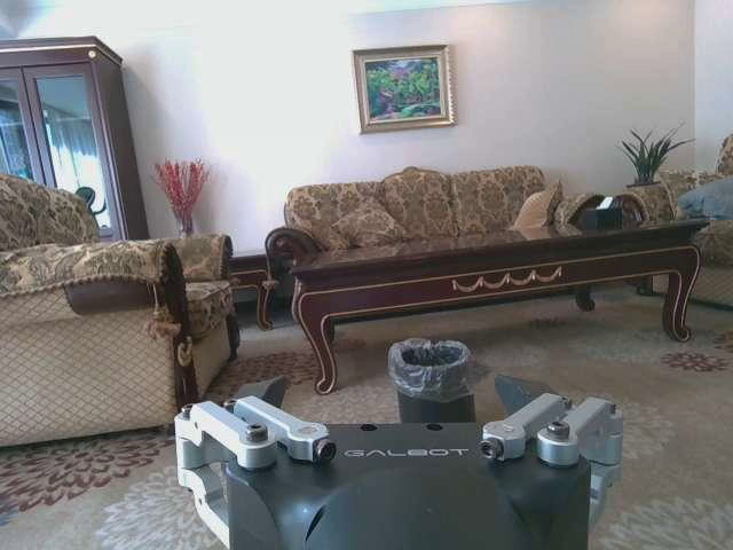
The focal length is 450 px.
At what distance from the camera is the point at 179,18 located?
3482mm

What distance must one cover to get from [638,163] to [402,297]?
3.083 meters

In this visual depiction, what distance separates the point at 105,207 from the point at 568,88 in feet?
12.567

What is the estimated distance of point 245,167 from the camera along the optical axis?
3671 mm

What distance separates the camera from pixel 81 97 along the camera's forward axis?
3134mm

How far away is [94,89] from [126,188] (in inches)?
26.91

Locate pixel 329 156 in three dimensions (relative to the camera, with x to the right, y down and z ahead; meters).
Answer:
(-0.326, -1.031, 3.725)

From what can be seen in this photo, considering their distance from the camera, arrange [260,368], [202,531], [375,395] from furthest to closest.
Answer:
[260,368] > [375,395] > [202,531]

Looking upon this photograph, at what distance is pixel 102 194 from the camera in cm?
324.9

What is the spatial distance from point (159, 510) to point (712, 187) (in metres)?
2.889

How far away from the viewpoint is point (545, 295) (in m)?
2.905

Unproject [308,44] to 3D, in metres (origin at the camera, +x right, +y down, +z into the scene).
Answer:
(-0.482, -1.902, 3.600)

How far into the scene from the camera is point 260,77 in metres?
3.595

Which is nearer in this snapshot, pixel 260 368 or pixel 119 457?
pixel 119 457

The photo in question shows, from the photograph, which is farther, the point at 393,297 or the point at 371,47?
the point at 371,47

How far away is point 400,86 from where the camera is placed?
3701 mm

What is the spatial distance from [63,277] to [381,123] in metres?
2.929

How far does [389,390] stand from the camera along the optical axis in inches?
69.57

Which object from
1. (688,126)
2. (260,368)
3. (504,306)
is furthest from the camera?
(688,126)

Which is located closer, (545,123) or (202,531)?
(202,531)

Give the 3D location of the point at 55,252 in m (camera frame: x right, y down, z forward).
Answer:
(-0.936, -0.086, 1.338)

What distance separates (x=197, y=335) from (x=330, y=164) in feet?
7.712

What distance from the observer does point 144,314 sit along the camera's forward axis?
1.454 m
